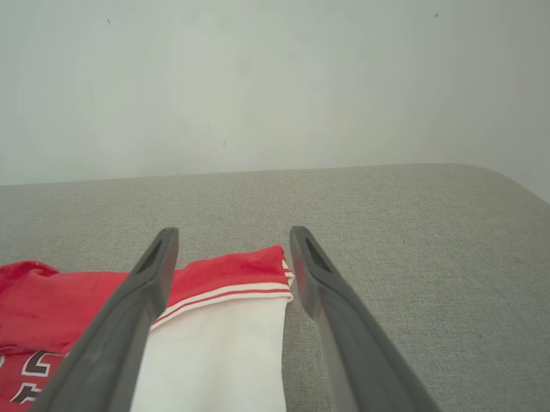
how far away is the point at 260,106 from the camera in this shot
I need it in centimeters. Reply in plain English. The distance between the lens and the point at 260,106 is 53 centimeters.
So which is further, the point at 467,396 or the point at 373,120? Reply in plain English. For the point at 467,396 versus the point at 373,120, the deeper object is the point at 373,120.
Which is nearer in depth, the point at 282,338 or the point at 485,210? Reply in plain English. Between the point at 282,338 and the point at 485,210, the one closer to the camera is the point at 282,338.
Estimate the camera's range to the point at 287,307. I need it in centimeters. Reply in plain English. Seen from the camera, the point at 287,307 lies at a depth of 22 centimeters.
